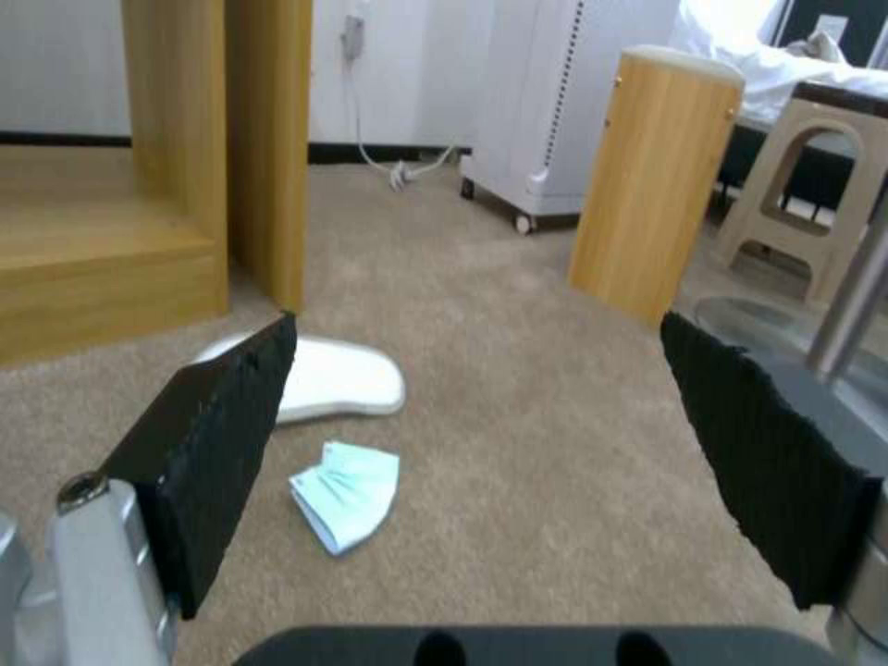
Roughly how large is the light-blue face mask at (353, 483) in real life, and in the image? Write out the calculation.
Real size ≈ 11.4 cm
Opposite edges: (311, 527), (384, 452)
Apparent size = √((384 − 311)² + (527 − 452)²) = 105 px
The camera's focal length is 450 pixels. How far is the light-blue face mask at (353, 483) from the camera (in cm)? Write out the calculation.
Depth = focal length × real size / apparent size = 450 × 11.4 / 105 = 48.9 cm
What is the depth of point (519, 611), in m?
0.435
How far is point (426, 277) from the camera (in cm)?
96.7
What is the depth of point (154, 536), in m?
0.068
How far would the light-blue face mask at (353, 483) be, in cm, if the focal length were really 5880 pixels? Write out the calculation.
Depth = focal length × real size / apparent size = 5880 × 11.4 / 105 = 638.4 cm
